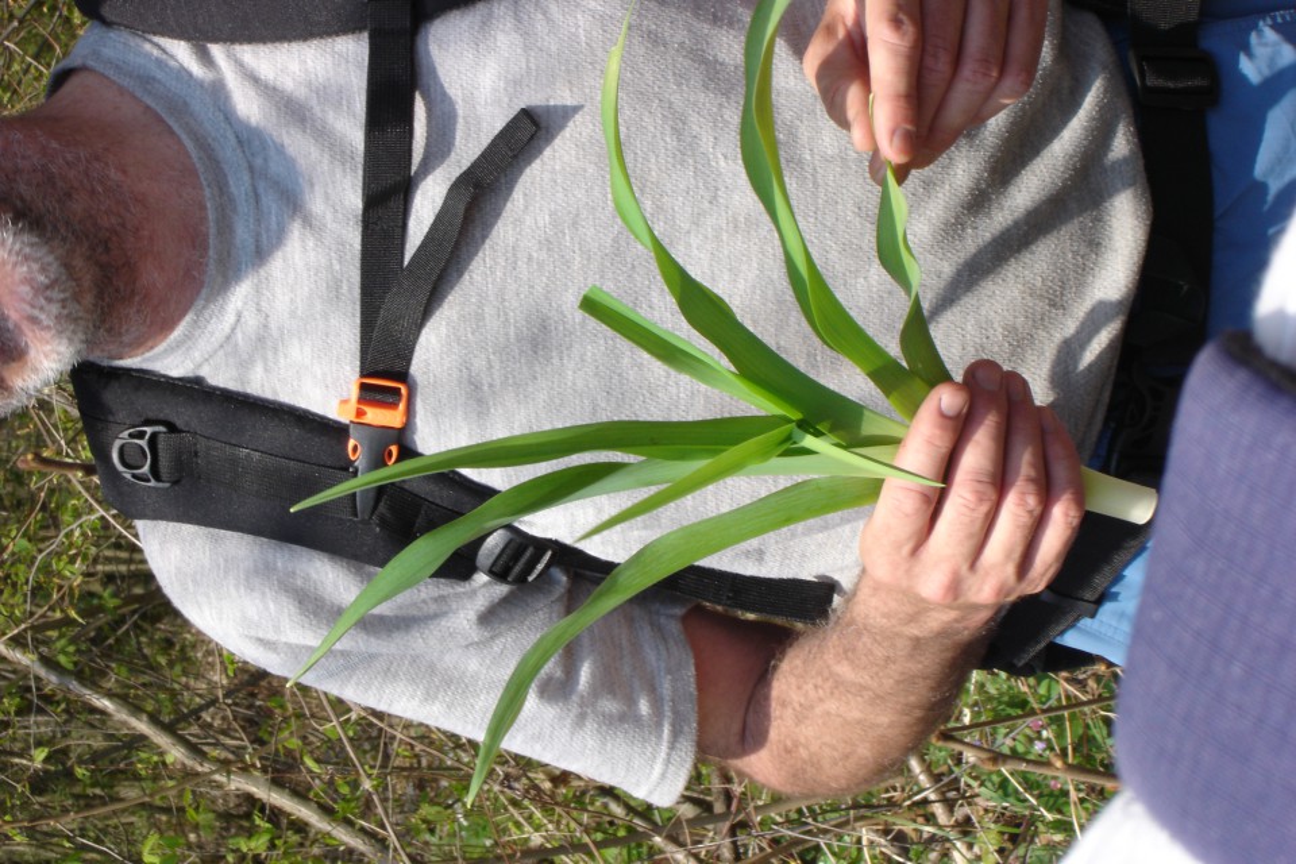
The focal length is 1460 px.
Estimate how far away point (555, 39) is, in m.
0.762
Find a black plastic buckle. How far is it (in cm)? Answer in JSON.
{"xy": [1175, 77], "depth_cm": 71.6}
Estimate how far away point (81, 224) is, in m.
0.785
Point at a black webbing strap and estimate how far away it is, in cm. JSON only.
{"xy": [304, 461], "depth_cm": 78.9}
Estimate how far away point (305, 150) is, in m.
0.788
